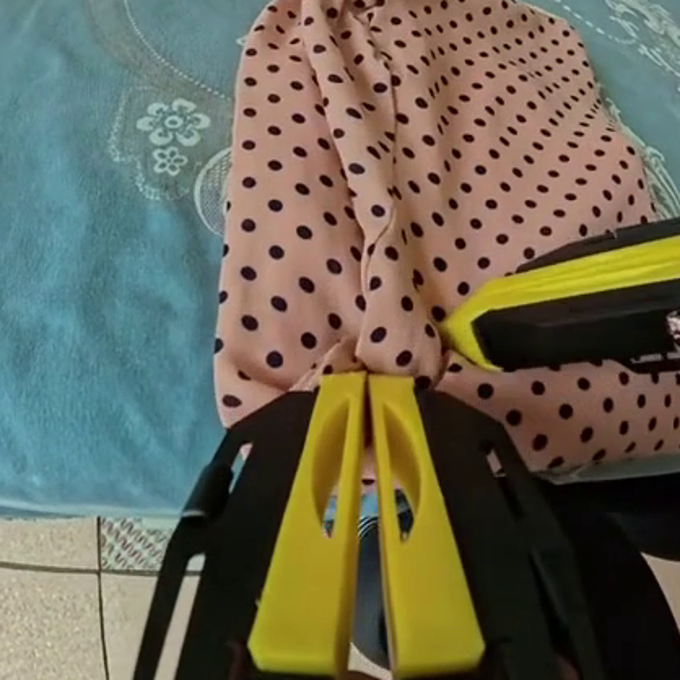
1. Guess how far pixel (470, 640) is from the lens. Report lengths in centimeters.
5.7 cm, roughly.
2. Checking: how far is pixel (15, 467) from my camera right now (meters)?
Around 0.143 m.
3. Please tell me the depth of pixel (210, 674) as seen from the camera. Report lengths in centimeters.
5.4 cm.
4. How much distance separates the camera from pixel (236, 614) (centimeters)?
6.2 cm from the camera.
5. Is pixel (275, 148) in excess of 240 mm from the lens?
No
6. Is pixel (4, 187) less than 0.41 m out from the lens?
Yes
